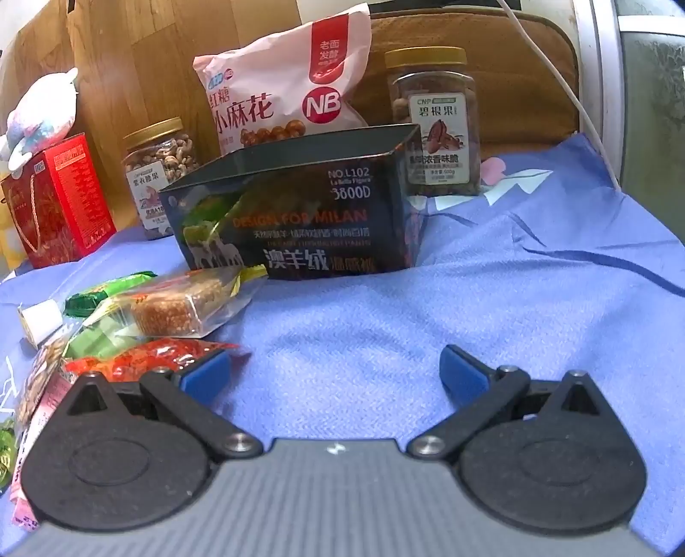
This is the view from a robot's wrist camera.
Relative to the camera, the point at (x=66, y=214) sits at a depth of 36.5cm.
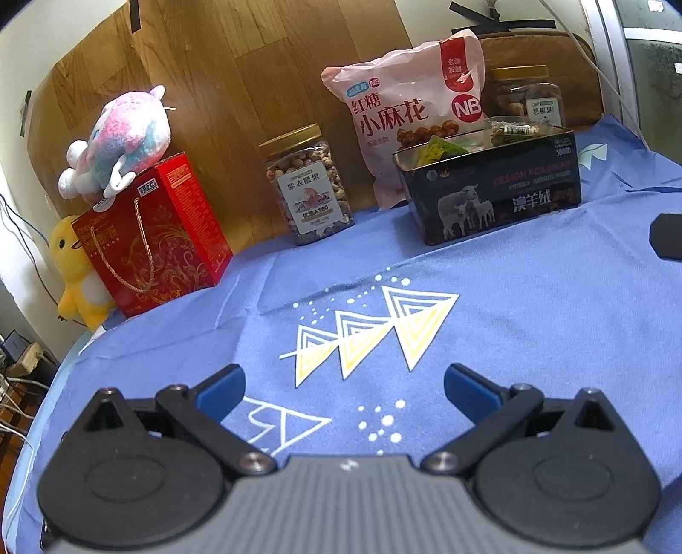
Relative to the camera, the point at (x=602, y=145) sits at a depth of 36.3cm.
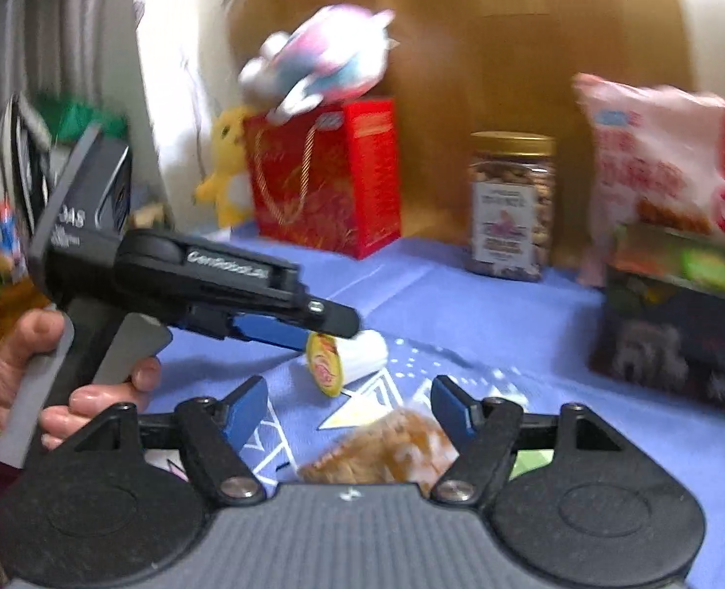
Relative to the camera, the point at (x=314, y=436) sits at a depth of 21.3cm.
